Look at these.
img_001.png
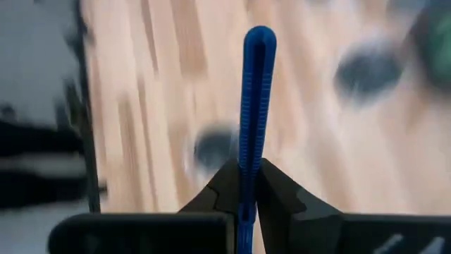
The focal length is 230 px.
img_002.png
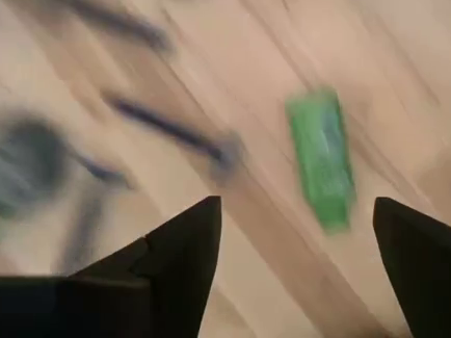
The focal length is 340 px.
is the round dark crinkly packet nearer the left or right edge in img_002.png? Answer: left
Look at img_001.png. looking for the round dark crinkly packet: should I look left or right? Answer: right
